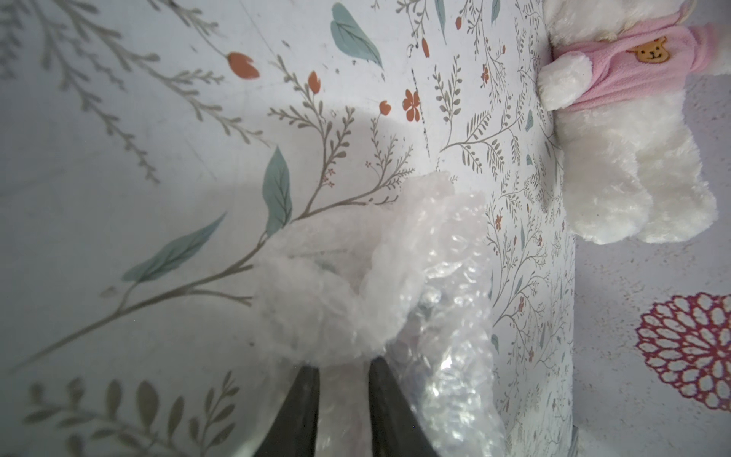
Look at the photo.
Left of the end effector or right of it, where's the white teddy bear near column 616, row 157? Use a full sentence. Answer: The lateral correction needed for the white teddy bear near column 616, row 157 is to the right.
Tell me how much farther the gripper must advance to line up with the white teddy bear near column 616, row 157. Measure in meters. Use a full sentence. Answer: The gripper's remaining advance to be level with the white teddy bear near column 616, row 157 is 0.218 m.
Please tell me if, in the camera image, the end effector must shift up or down to be aimed at the white teddy bear near column 616, row 157. Use a full sentence. Answer: In the gripper's camera frame, the direction toward the white teddy bear near column 616, row 157 is up.
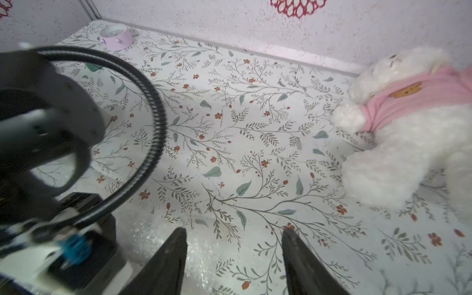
Left of the end effector or right of it, where's the pink shirt near column 420, row 101? Use a full sentence. Answer: The lateral correction needed for the pink shirt near column 420, row 101 is to the right.
Tell me how much farther the gripper must advance to line up with the pink shirt near column 420, row 101. Measure in meters. Use a full sentence. Answer: The gripper's remaining advance to be level with the pink shirt near column 420, row 101 is 0.202 m.
Please tell me if, in the camera image, the end effector must shift up or down to be aimed at the pink shirt near column 420, row 101. Use a full sentence. Answer: In the gripper's camera frame, the direction toward the pink shirt near column 420, row 101 is up.
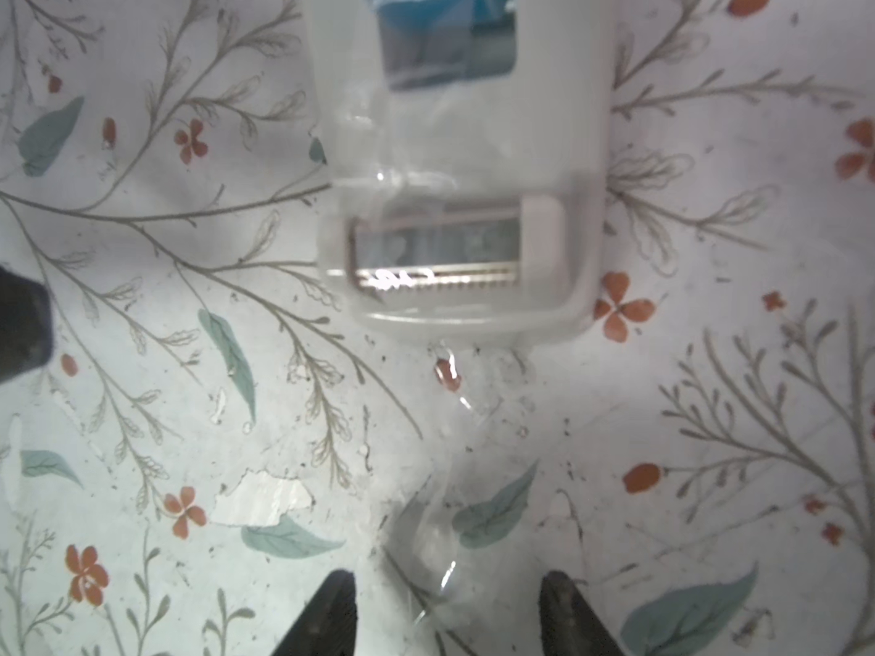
Please tell me if, in the camera image, the end effector must shift up or down to be aimed at the serrated cutter near column 437, row 276. Use a full sentence. Answer: In the gripper's camera frame, the direction toward the serrated cutter near column 437, row 276 is up.
